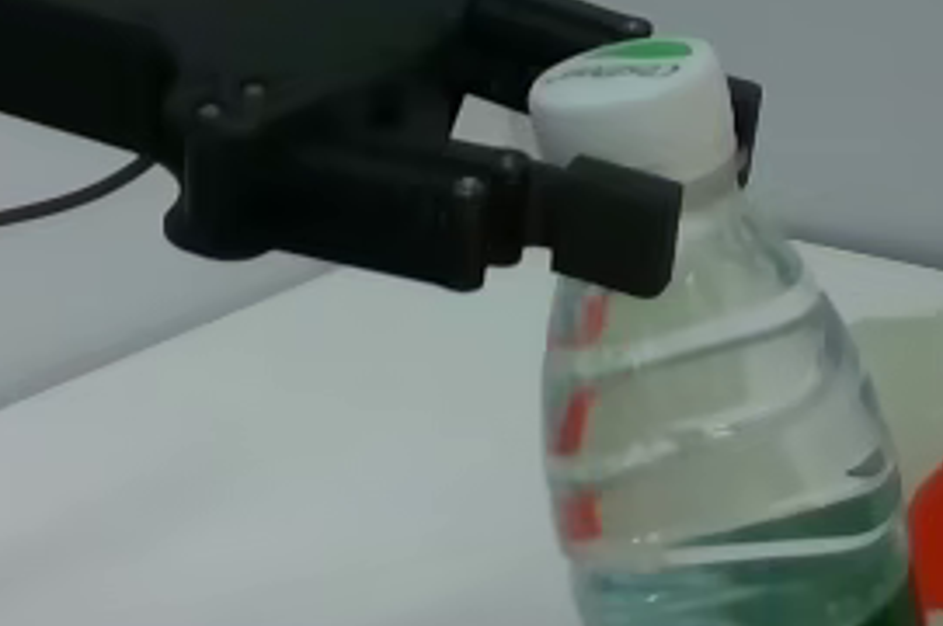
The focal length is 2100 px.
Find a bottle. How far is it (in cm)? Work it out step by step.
Location: (722, 457)
Opposite edges: (579, 595), (902, 509)
Apparent size = sqrt((902 - 579)**2 + (595 - 509)**2) = 334 px
Real size ~ 6.0 cm
Depth = focal length * real size / apparent size = 2100 * 6.0 / 334 = 37.7 cm
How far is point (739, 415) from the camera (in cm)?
36.6
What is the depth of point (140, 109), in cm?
35.4
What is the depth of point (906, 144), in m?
0.792
